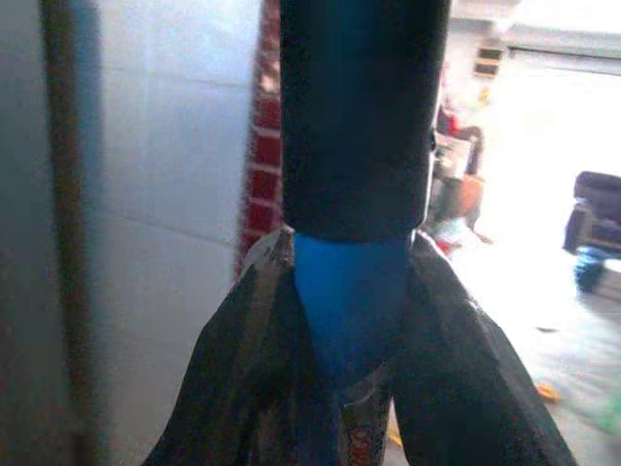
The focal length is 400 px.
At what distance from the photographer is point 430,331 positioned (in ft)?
0.213

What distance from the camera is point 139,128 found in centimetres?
59.7

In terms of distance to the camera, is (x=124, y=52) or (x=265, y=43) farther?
(x=124, y=52)

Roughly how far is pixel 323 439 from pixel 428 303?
0.035 metres

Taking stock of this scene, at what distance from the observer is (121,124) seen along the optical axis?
0.610 m

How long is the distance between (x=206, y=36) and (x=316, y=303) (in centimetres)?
53.3

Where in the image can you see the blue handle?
(350, 291)

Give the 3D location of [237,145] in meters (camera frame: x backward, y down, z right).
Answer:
(-0.524, -0.115, -0.096)

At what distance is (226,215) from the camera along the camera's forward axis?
567 mm

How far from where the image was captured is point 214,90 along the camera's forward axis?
0.522 meters

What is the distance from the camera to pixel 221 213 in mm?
571

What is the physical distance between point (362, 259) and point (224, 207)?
520 mm

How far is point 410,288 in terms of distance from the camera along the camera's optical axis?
2.79 inches

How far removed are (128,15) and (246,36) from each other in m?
0.198

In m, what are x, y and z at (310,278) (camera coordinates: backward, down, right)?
(-0.066, 0.007, 0.000)

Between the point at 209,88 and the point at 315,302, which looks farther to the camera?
the point at 209,88

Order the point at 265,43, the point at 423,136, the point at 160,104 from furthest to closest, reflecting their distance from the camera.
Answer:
the point at 160,104 > the point at 265,43 > the point at 423,136

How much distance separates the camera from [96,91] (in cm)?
60.8
